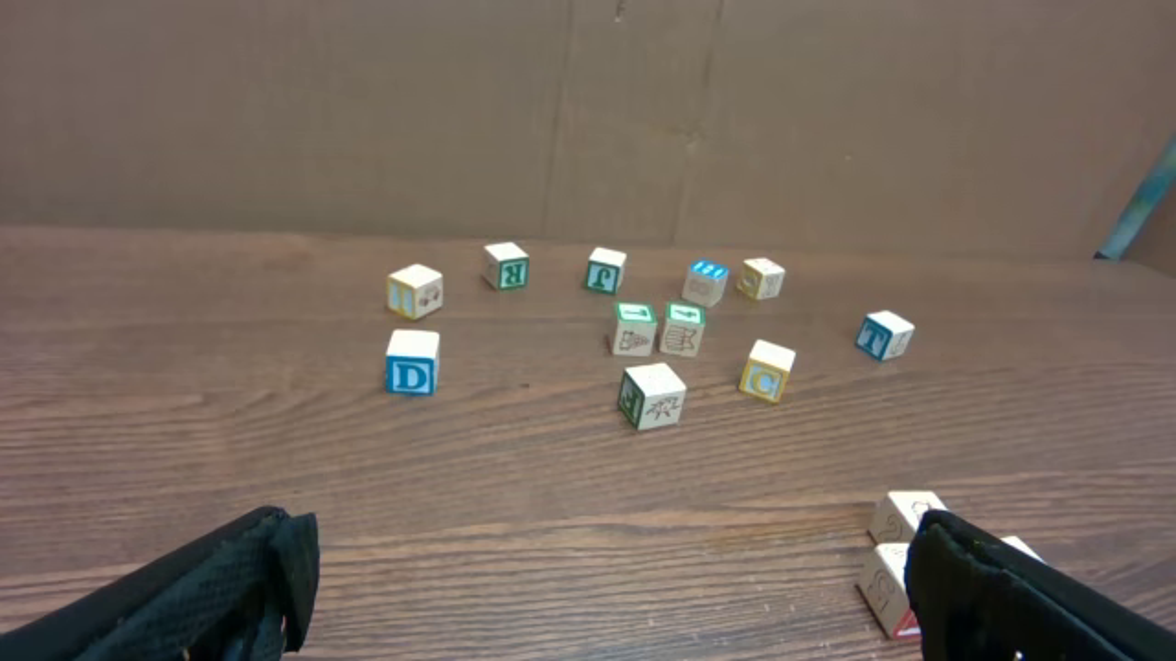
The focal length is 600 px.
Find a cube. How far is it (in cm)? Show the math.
Position in the image: (884, 336)
Edges: (873, 357), (895, 314)
Apparent span = √((895 − 873)² + (357 − 314)²) = 48 px
Actual span ≈ 4.1 cm
Depth = focal length × actual span ÷ apparent span = 600 × 4.1 ÷ 48 = 51.2 cm
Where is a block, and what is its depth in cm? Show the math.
Position in the image: (651, 401)
Edges: (620, 396), (684, 396)
Apparent span = 684 − 620 = 64 px
Actual span ≈ 4.2 cm
Depth = focal length × actual span ÷ apparent span = 600 × 4.2 ÷ 64 = 39.4 cm
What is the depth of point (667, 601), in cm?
27.9
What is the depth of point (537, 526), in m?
0.307
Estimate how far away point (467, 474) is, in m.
0.331
